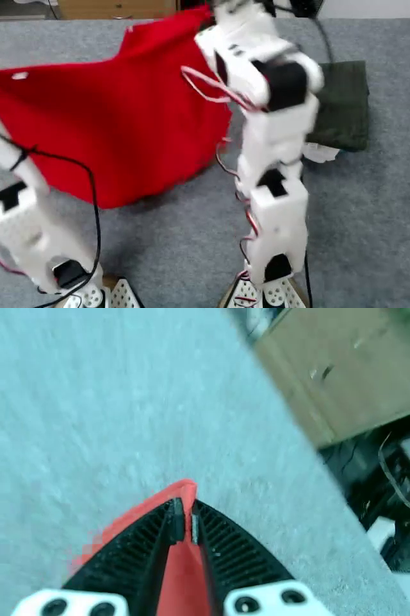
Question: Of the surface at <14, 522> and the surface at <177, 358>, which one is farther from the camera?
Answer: It's the surface at <177, 358>.

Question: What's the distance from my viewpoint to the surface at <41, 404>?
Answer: Around 321 millimeters.

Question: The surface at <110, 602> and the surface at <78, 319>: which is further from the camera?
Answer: The surface at <78, 319>, it's more distant.

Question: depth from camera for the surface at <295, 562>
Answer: Maybe 370 millimeters.

